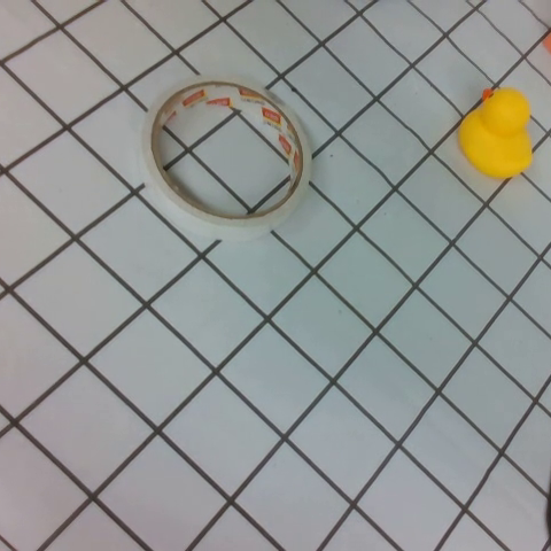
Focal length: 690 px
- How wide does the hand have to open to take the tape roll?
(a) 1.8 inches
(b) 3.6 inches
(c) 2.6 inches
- (b) 3.6 inches
